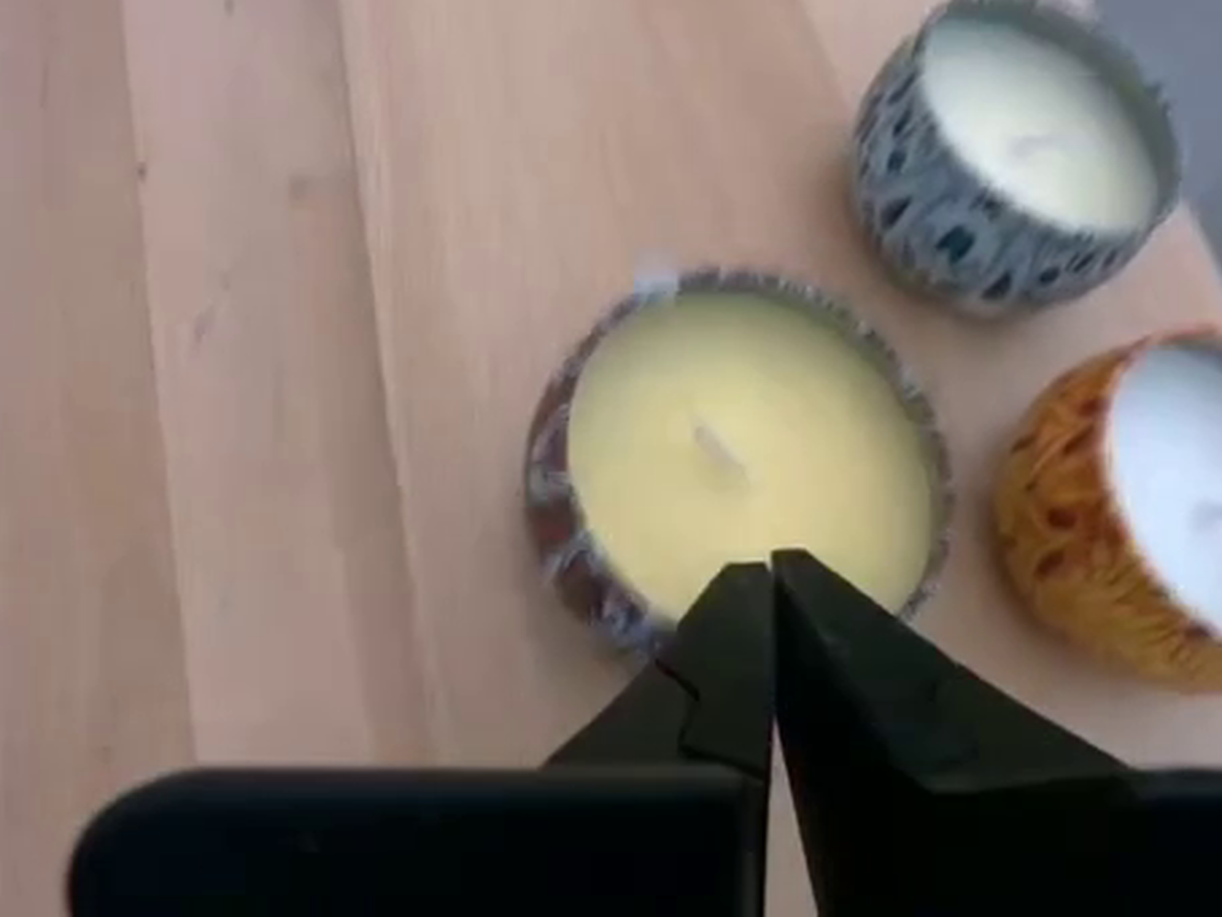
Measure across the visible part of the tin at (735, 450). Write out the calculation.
True size ≈ 6.3 cm
Opposite edges: (523, 480), (937, 423)
Size in pixels = sqrt((937 - 523)^2 + (480 - 423)^2) = 418 px
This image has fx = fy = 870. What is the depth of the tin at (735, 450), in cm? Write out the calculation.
Depth = focal length * true size / size in pixels = 870 * 6.3 / 418 = 13.1 cm
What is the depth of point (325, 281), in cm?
30.9
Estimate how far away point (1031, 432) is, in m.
0.151
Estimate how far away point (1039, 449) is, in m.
0.147
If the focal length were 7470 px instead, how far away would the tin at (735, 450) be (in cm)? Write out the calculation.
Depth = focal length * true size / size in pixels = 7470 * 6.3 / 418 = 112.6 cm
